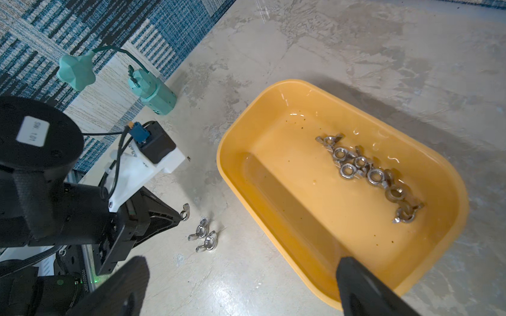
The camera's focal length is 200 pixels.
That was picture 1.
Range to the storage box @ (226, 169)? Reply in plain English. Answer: About 289 mm from the camera.
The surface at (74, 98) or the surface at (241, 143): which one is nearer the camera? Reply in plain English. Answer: The surface at (241, 143) is nearer.
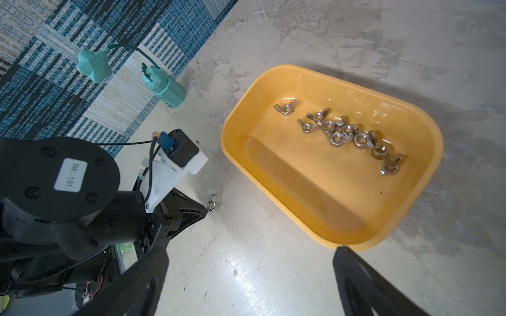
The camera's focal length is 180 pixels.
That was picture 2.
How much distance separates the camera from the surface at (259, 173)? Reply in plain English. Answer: Somewhere near 303 mm.
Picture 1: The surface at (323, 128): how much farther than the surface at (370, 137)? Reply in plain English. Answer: By about 64 mm.
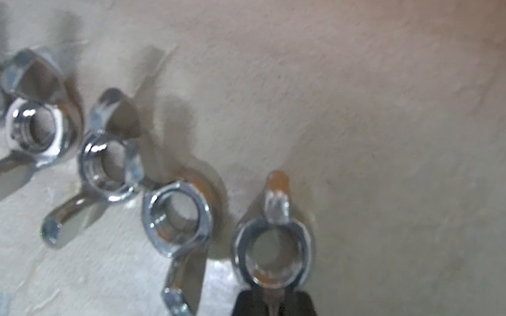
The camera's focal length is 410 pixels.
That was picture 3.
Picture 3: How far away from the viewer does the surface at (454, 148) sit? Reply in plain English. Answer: Approximately 102 mm.
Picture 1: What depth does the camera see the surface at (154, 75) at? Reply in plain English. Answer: Roughly 570 mm from the viewpoint.
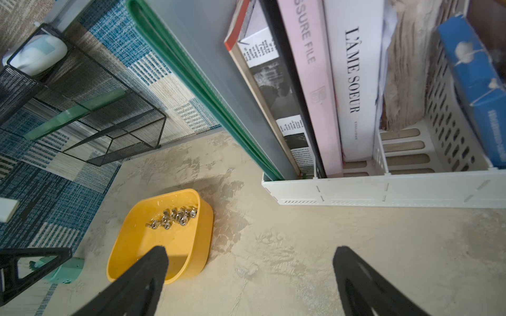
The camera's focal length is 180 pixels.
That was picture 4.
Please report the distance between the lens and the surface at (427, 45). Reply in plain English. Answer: The surface at (427, 45) sits about 205 mm away.
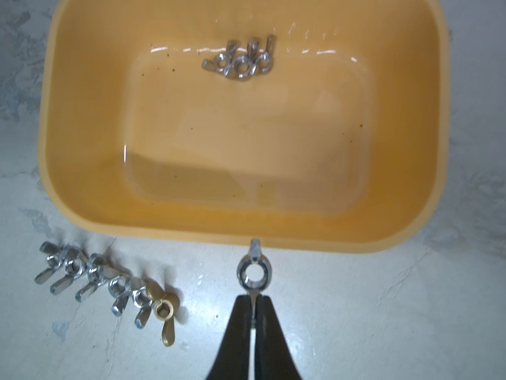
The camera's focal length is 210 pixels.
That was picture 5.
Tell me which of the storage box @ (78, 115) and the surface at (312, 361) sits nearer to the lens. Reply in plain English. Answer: The storage box @ (78, 115), it seems.
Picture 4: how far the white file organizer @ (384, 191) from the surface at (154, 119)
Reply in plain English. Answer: Roughly 650 mm.
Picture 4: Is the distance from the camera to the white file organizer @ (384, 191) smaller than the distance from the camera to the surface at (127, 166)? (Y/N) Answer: Y
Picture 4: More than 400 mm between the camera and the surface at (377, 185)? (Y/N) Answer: N
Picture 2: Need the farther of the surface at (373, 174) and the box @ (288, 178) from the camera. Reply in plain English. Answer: The box @ (288, 178) is more distant.
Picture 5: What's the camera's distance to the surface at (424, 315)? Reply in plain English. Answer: About 183 mm from the camera.
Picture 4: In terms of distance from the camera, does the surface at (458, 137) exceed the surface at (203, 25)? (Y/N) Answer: Y
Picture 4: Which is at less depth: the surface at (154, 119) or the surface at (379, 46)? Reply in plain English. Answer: The surface at (379, 46), by the look of it.
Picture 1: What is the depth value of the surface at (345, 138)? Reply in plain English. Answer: Looks like 290 mm.
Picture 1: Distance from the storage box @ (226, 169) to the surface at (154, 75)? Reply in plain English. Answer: About 445 mm.
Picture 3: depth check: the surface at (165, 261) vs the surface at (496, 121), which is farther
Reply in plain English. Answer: The surface at (165, 261) is deeper.
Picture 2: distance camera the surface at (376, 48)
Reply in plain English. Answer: It's roughly 295 mm from the lens.
